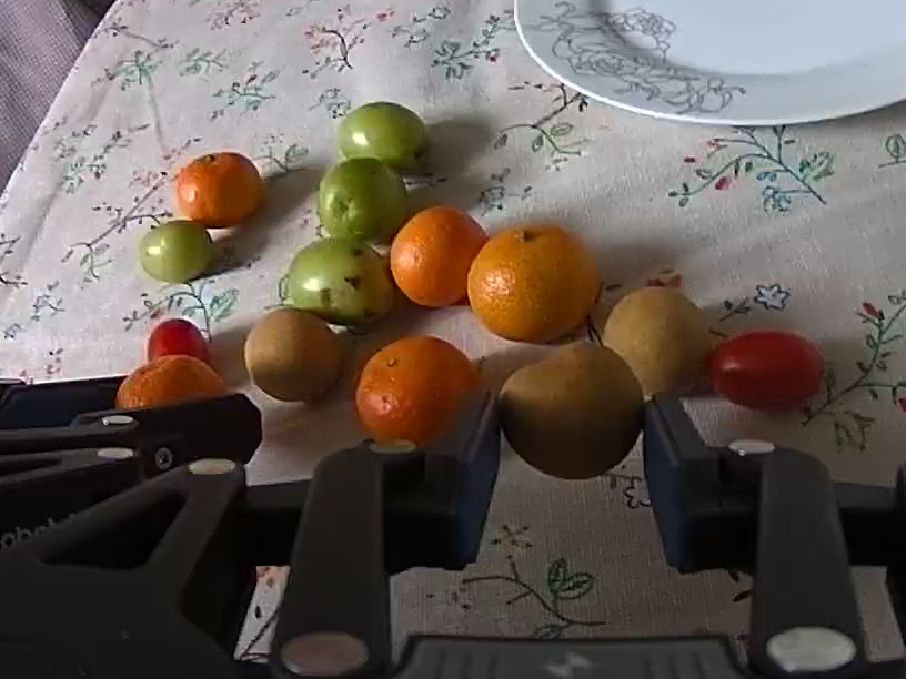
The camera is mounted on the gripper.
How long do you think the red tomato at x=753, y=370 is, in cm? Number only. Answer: 2.8
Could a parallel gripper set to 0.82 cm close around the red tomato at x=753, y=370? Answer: nope
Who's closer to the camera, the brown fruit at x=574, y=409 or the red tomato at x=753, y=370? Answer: brown fruit
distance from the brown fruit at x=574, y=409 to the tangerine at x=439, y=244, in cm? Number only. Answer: 10.5
